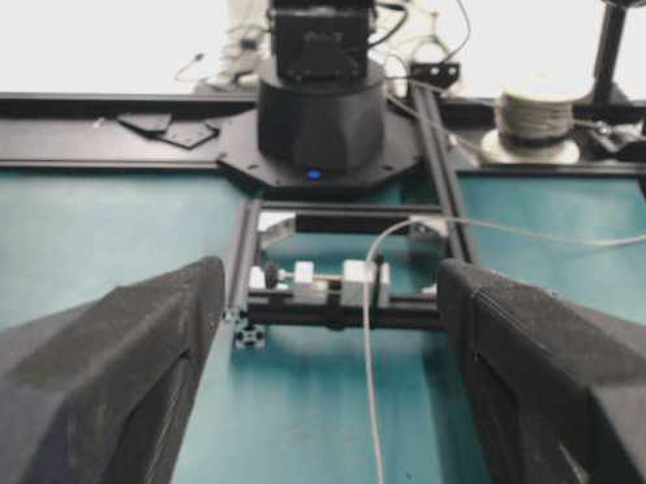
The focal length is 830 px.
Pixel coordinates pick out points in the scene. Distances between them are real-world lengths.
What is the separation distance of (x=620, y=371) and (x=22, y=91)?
92.4 centimetres

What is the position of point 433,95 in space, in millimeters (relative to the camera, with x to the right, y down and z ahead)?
(121, -161, 914)

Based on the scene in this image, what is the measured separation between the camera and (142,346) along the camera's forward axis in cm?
12.2

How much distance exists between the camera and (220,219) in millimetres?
726

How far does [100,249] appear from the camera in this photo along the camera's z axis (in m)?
0.680

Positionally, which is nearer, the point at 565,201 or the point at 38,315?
the point at 38,315

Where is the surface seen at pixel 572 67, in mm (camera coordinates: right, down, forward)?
(277, -195, 926)

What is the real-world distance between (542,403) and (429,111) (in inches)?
31.37

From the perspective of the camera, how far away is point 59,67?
40.79 inches

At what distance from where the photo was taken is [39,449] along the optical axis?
9.3cm

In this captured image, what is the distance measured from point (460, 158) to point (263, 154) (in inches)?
7.84

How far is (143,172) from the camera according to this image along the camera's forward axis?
2.620 feet

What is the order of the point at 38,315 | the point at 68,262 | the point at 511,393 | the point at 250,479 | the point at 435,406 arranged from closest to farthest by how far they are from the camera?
the point at 511,393
the point at 250,479
the point at 435,406
the point at 38,315
the point at 68,262

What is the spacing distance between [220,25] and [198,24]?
0.109ft

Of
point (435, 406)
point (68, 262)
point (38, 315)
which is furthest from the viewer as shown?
point (68, 262)

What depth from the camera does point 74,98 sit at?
90.7 centimetres

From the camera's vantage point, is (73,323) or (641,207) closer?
(73,323)

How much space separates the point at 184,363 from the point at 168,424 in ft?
0.037

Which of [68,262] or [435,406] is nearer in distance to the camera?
[435,406]

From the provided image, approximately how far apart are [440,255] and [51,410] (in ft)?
1.910

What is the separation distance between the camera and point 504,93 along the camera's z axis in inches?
32.79

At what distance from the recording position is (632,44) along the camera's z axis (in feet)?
3.544

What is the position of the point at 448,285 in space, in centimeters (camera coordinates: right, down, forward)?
(2.2, 0.8, 14.3)
